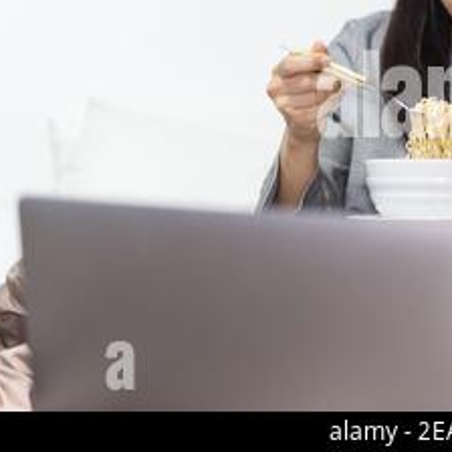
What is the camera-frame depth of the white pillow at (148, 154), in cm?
223.2
